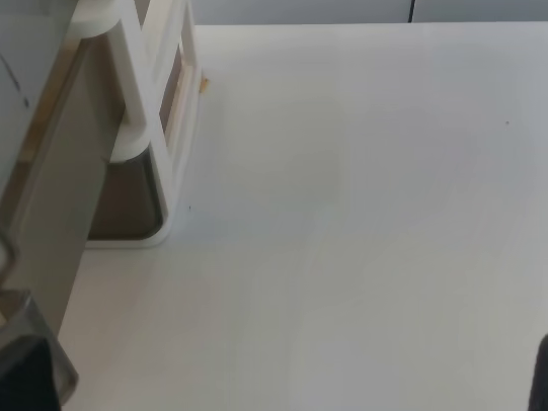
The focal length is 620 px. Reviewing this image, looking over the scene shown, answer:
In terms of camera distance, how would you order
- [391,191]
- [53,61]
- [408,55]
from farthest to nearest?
[408,55] → [391,191] → [53,61]

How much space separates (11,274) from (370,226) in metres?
0.263

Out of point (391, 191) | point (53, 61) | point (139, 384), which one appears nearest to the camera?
point (53, 61)

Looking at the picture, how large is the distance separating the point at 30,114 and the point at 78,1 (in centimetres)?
7.4

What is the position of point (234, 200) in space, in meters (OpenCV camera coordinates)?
(-0.029, -0.003, 0.446)

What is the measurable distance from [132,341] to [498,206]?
0.871 feet

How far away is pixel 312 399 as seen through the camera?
346 millimetres

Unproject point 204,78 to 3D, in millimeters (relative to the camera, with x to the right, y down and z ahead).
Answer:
(-61, -111, 538)

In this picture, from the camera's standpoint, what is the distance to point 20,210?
23.1 cm

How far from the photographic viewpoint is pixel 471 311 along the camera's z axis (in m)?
0.382

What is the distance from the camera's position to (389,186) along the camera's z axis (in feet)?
1.487

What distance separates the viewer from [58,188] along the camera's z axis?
264mm

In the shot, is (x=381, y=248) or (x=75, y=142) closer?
(x=75, y=142)

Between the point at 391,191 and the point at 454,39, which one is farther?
the point at 454,39

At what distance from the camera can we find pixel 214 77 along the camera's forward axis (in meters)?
0.536

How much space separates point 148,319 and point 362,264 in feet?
0.463

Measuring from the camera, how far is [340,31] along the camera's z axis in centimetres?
57.7

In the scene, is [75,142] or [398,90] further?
[398,90]

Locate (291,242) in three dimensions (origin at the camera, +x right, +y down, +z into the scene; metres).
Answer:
(0.012, 0.025, 0.420)

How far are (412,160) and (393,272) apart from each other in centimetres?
10.8

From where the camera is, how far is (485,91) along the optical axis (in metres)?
0.522

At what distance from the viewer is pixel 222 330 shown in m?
0.377

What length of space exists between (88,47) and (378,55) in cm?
32.1
